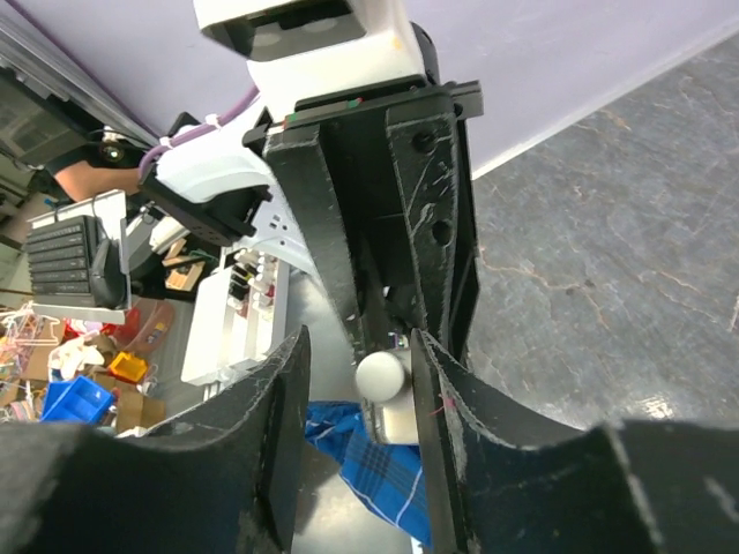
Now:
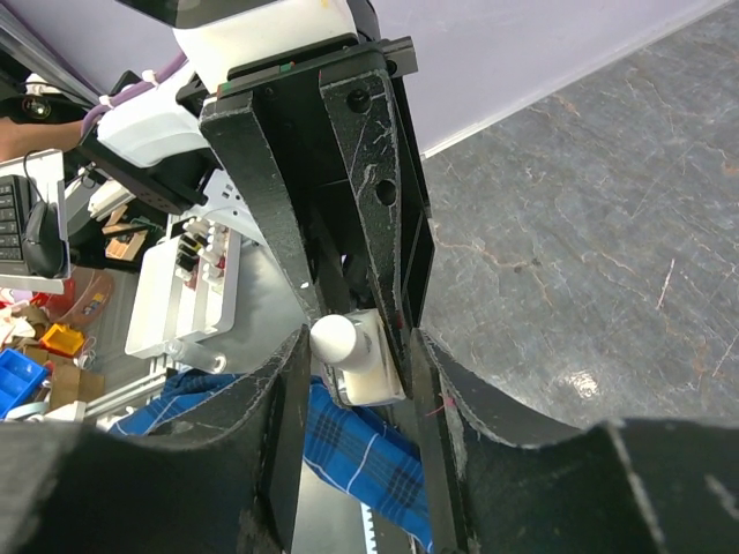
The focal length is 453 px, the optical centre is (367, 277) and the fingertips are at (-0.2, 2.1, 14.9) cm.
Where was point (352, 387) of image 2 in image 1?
[391, 425]
